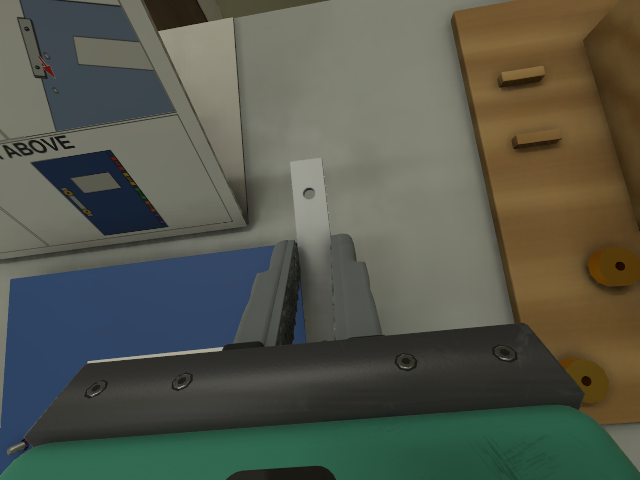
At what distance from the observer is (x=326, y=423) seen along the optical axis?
5.9 centimetres

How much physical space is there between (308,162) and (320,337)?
0.305ft

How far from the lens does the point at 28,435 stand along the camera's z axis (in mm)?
65

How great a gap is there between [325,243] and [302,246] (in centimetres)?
1.2

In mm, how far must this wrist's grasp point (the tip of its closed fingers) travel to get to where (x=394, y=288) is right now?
91

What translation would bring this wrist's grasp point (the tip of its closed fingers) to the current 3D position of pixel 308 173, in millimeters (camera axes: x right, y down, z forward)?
(-4, -43, 7)

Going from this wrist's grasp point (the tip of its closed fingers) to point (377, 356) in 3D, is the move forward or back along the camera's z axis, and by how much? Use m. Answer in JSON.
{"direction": "back", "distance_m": 0.094}

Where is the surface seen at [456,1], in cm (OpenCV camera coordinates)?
(11.5, -20.1, 26.5)

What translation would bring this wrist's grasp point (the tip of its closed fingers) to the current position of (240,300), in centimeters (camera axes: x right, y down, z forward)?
(-5.2, 3.5, 5.2)

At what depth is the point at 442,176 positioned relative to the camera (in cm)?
24.1

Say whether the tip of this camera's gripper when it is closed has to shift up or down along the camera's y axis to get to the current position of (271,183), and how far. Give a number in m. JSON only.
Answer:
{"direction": "up", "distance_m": 0.053}

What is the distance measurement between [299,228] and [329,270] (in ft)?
0.09

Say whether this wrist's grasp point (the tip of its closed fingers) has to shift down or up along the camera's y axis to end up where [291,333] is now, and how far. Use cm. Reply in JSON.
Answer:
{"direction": "down", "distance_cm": 2.9}

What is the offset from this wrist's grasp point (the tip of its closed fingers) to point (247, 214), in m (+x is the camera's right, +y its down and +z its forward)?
(-0.055, -0.027, 0.084)

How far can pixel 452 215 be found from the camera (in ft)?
0.77

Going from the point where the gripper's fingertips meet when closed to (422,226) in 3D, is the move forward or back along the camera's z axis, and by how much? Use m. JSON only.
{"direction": "forward", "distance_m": 0.071}

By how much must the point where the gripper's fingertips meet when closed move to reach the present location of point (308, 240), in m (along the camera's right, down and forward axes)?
(-0.004, -0.007, 0.001)

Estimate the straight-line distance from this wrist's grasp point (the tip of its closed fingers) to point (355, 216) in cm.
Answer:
8.7

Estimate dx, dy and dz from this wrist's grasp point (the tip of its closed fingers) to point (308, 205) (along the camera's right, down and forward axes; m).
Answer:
(-0.004, -0.026, 0.004)

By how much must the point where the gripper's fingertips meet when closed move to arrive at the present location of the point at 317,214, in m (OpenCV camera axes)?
(0.001, -0.021, 0.003)
